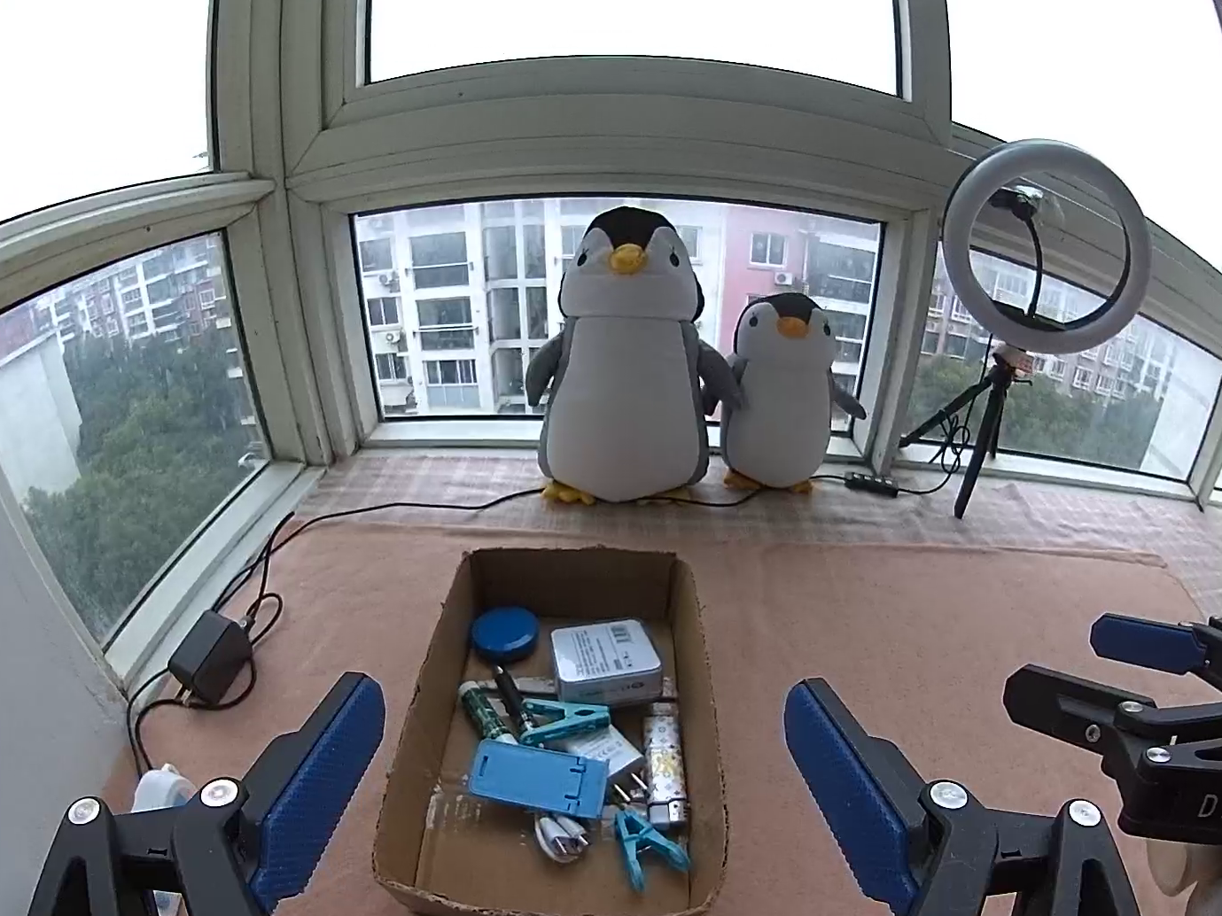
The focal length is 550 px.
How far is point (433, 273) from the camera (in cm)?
59.8
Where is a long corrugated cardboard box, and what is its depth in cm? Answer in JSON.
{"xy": [440, 700], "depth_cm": 33.7}
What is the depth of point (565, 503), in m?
0.579
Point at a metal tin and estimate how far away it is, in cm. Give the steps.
Pixel: (608, 662)
Endpoints: (554, 670), (661, 658)
Apparent span = √((661 - 554)² + (670 - 658)²) = 108 px
True span ≈ 6.9 cm
Depth = focal length × true span / apparent span = 550 × 6.9 / 108 = 35.1 cm
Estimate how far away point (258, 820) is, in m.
0.063
